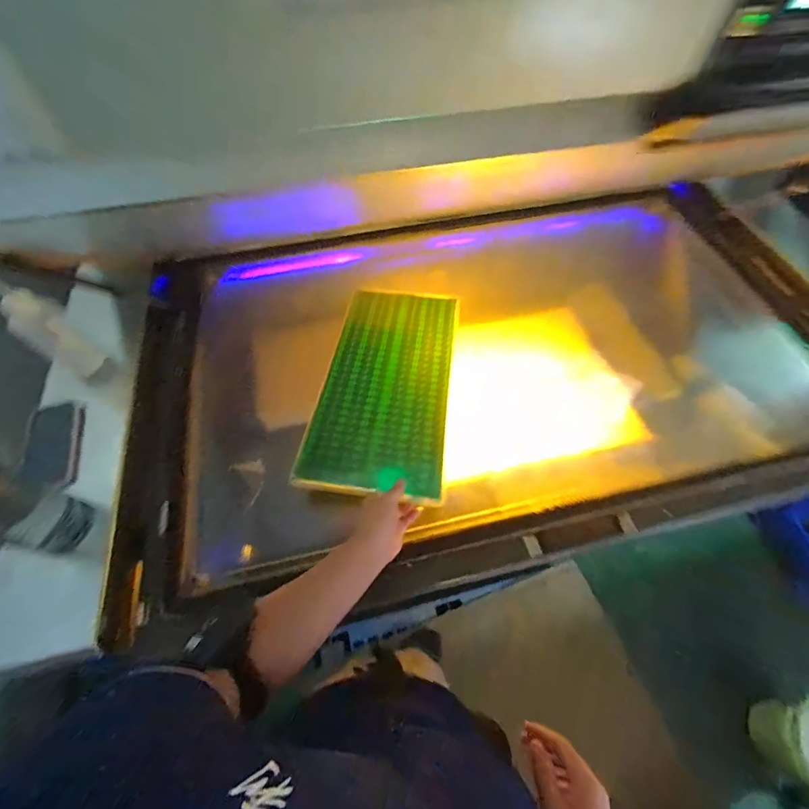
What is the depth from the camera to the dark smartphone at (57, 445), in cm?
64.1
